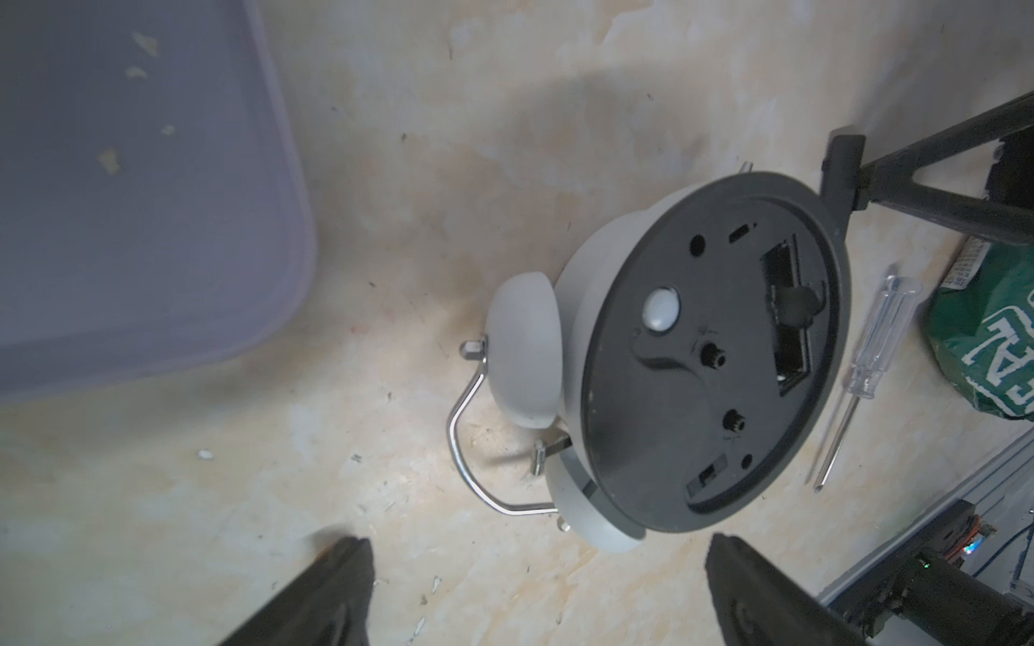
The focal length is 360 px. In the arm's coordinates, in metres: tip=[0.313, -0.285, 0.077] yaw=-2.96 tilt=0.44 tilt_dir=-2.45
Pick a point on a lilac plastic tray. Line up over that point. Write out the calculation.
Lilac plastic tray: at (156, 263)
Where the gripper would land: (470, 432)
Gap right in the image ≈ -0.084 m
Gap up in the image ≈ 0.067 m
Image right, in the arm's axes = (cos(yaw), sin(yaw)) = (cos(-2.96), sin(-2.96)) = (-0.984, -0.181)
Image up, in the arm's axes = (-sin(yaw), cos(yaw)) = (0.181, -0.984)
Move = gap right × image right + gap up × image up = -0.084 × (-0.984, -0.181) + 0.067 × (0.181, -0.984) = (0.095, -0.051) m
Goal = tip + move = (0.313, -0.285) + (0.095, -0.051) = (0.408, -0.336) m
Distance to move = √(0.095² + (-0.051)²) = 0.108 m
Lined up to begin with (within 0.02 m)? 0.108 ≥ 0.02, so no
